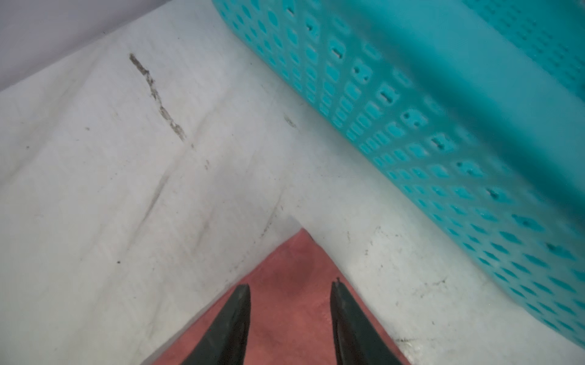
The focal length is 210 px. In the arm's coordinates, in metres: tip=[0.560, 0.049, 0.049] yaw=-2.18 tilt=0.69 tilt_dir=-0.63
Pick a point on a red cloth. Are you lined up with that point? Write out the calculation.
Red cloth: at (291, 332)
Going straight down, the gripper lands at: (289, 281)
Gap right in the image ≈ 0.002 m
Gap up in the image ≈ -0.025 m
Image right, in the arm's axes = (cos(yaw), sin(yaw)) = (cos(-2.18), sin(-2.18)) = (-0.572, -0.820)
Image up, in the arm's axes = (-sin(yaw), cos(yaw)) = (0.820, -0.572)
Move = gap right · image right + gap up · image up = 0.002 · (-0.572, -0.820) + (-0.025) · (0.820, -0.572) = (-0.022, 0.013) m
Goal = tip + move = (0.560, 0.049) + (-0.022, 0.013) = (0.538, 0.062) m
Length of the move = √((-0.022)² + 0.013²) = 0.026 m
Lined up (within 0.02 m)? 0.026 ≥ 0.02, so no
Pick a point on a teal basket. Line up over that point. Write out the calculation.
Teal basket: at (448, 85)
Going straight down, the gripper lands at: (289, 281)
Gap right in the image ≈ 0.039 m
Gap up in the image ≈ 0.063 m
Image right, in the arm's axes = (cos(yaw), sin(yaw)) = (cos(-2.18), sin(-2.18)) = (-0.572, -0.820)
Image up, in the arm's axes = (-sin(yaw), cos(yaw)) = (0.820, -0.572)
Move = gap right · image right + gap up · image up = 0.039 · (-0.572, -0.820) + 0.063 · (0.820, -0.572) = (0.029, -0.068) m
Goal = tip + move = (0.560, 0.049) + (0.029, -0.068) = (0.589, -0.019) m
Length of the move = √(0.029² + (-0.068)²) = 0.074 m
Lined up already (within 0.02 m)? 0.074 ≥ 0.02, so no
